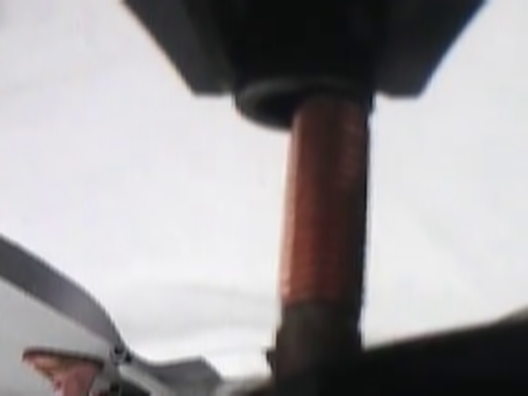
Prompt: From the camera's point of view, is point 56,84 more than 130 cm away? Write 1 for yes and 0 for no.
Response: 0

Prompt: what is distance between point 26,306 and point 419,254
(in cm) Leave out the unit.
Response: 218.6

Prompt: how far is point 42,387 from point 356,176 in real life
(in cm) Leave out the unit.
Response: 331.1

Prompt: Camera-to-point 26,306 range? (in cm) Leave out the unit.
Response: 263.3

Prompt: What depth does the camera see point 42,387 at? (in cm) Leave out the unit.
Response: 324.2

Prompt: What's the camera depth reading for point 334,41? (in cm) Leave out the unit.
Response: 10.5

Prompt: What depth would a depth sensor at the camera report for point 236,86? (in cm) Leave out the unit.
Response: 11.1

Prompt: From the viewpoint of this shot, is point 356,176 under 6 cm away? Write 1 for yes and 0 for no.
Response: 0

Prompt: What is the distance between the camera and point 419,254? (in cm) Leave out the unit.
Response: 61.3

